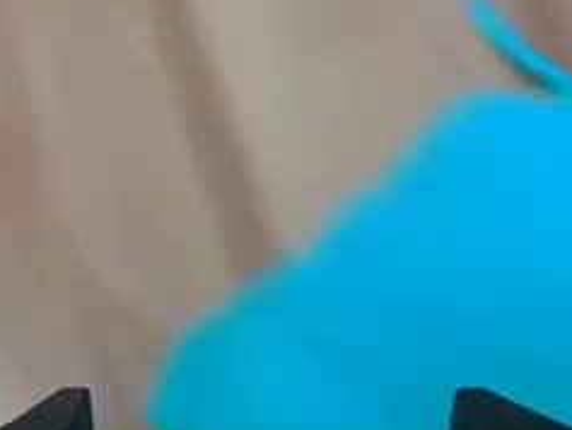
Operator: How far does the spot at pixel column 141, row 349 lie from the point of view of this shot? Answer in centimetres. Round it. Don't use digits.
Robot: Twenty-two centimetres
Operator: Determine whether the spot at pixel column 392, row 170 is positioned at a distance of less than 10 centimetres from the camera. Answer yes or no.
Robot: No
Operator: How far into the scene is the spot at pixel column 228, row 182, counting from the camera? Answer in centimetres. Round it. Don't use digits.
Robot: Twenty-four centimetres
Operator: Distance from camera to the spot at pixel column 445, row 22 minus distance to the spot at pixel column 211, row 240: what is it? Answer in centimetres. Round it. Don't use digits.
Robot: Four centimetres
